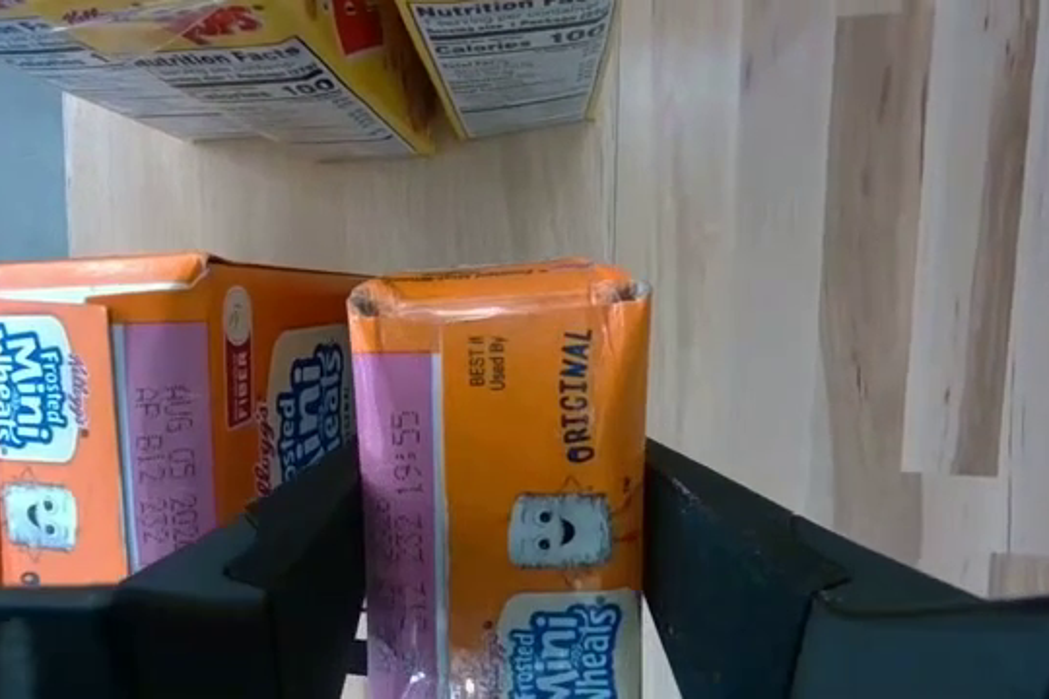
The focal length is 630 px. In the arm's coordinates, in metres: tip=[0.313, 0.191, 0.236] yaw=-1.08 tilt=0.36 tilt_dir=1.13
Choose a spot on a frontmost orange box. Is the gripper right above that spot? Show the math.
Frontmost orange box: pixel (502, 447)
Going straight down, the gripper lands at: (507, 464)
Error right in the picture ~ 0.003 m
Error up in the picture ~ 0.008 m
Picture right, in the arm's axes = (cos(yaw), sin(yaw)) = (cos(-1.08), sin(-1.08)) = (0.471, -0.882)
Picture up, in the arm's axes = (-sin(yaw), cos(yaw)) = (0.882, 0.471)
Move = error right * picture right + error up * picture up = 0.003 * (0.471, -0.882) + 0.008 * (0.882, 0.471) = (0.008, 0.001) m
Target = tip + move = (0.313, 0.191) + (0.008, 0.001) = (0.321, 0.192) m
Distance to move = sqrt(0.008**2 + 0.001**2) = 0.008 m
Lined up (within 0.02 m)? 0.008 < 0.02, so yes
